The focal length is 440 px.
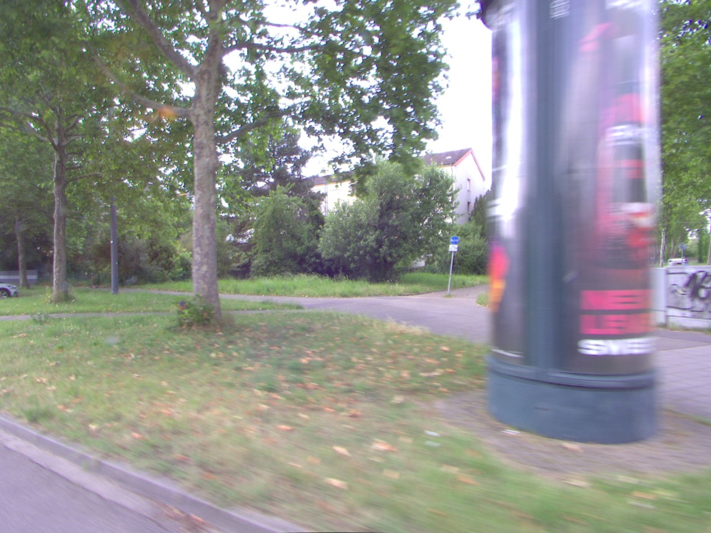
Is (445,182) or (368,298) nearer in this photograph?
(368,298)

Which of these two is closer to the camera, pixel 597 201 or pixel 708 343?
pixel 597 201

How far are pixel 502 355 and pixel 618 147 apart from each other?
15.0ft

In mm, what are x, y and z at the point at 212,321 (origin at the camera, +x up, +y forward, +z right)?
(-1082, 8800, -2948)

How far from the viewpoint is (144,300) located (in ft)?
60.6

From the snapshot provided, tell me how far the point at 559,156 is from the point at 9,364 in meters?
7.67

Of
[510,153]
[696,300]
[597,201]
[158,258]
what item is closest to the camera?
[597,201]

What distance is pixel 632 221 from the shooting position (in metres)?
3.83

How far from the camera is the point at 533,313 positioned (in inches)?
158

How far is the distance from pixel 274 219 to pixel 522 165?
2873cm

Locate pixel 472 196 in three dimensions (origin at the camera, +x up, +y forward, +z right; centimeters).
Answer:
(844, 5632, 1465)

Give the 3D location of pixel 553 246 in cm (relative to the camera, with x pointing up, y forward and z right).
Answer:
(16, 388, 170)

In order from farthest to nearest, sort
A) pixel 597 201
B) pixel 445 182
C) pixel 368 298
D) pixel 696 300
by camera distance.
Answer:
pixel 445 182
pixel 368 298
pixel 696 300
pixel 597 201

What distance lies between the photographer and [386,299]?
19.9 m

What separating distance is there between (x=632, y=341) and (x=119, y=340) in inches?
313

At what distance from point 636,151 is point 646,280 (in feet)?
3.48

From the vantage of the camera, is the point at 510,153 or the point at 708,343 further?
the point at 708,343

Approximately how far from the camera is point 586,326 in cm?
381

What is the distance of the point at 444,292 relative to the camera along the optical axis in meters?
25.5

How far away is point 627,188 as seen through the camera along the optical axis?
3.84 meters

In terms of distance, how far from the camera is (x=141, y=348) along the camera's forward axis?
7211 mm

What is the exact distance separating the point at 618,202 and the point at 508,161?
3.30 feet

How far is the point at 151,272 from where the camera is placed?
3326cm
